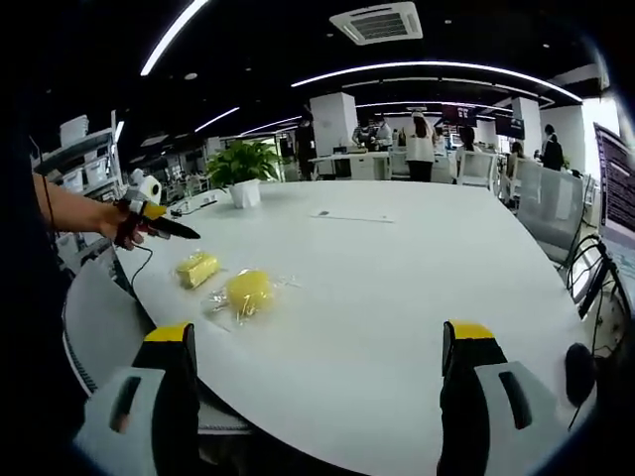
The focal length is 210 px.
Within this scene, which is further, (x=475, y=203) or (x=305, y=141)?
(x=305, y=141)

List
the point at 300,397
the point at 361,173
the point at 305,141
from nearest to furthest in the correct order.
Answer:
1. the point at 300,397
2. the point at 361,173
3. the point at 305,141

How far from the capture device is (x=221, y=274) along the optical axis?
1.434 feet

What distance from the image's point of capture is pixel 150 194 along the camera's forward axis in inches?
12.62

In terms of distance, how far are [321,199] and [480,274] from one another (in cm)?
72.8

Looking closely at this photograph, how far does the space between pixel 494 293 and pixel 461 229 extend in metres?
0.286

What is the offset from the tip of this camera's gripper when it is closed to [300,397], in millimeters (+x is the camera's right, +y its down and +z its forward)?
(-32, 120, 48)

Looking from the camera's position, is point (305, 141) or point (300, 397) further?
point (305, 141)

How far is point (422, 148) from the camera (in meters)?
2.256

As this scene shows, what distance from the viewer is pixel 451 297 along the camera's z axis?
27.8 cm

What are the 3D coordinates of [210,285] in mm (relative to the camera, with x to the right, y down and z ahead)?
(-234, 108, 399)

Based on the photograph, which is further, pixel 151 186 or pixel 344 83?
pixel 344 83

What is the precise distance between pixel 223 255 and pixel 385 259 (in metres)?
0.414

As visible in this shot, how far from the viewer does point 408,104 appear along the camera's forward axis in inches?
193.97

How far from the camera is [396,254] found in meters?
0.433

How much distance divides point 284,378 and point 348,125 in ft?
19.094

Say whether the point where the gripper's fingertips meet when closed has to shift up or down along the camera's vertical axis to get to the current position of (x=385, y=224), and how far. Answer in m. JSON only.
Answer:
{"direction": "up", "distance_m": 0.086}

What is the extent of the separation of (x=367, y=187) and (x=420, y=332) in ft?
3.048

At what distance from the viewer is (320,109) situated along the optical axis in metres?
5.058

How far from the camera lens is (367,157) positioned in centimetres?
314.2

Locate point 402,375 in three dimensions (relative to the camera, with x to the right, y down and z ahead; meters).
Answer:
(0.093, 0.158, 0.183)

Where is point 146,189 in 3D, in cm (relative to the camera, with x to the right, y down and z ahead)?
(-35.0, -9.1, 30.9)

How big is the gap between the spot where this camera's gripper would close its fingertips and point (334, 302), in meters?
0.200

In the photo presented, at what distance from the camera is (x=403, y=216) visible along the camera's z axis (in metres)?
0.633

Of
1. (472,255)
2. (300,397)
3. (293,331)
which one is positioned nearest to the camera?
(300,397)

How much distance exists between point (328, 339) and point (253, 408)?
0.134 metres

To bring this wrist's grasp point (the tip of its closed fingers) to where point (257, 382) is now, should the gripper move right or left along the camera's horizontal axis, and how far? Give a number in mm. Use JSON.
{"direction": "left", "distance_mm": 84}
